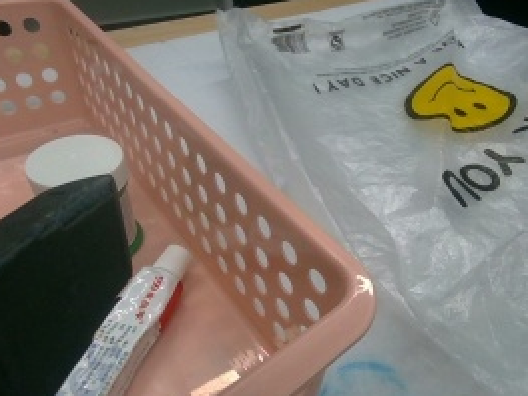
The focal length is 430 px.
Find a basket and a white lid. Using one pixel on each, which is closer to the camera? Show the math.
Basket: pixel (42, 82), depth ≈ 27.9 cm
White lid: pixel (82, 156), depth ≈ 19.5 cm
Comparison: 19.5 < 27.9
Closer to the camera: white lid
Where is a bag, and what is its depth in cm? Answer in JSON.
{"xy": [433, 118], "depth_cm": 34.5}
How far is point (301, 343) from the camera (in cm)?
10.7
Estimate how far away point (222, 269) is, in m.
0.202
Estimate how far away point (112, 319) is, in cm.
17.7
